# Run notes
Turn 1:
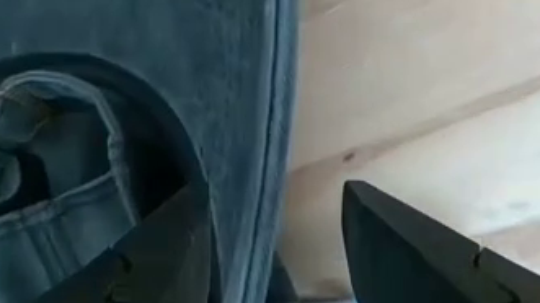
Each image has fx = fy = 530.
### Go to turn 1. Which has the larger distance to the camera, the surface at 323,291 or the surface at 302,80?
the surface at 323,291

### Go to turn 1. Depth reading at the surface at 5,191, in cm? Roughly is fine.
around 18 centimeters

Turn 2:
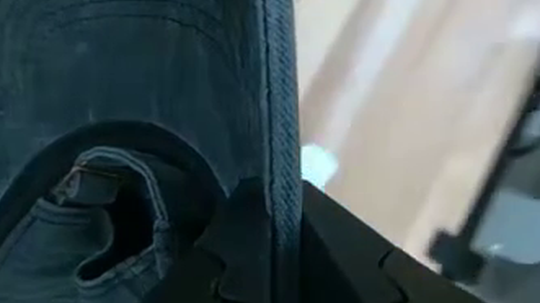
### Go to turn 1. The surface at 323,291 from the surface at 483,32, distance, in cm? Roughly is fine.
around 11 centimeters

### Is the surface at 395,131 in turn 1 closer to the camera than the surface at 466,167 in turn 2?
yes

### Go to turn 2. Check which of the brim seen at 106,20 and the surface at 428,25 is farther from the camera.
the surface at 428,25

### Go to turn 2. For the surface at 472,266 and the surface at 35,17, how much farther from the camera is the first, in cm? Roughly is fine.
around 30 centimeters

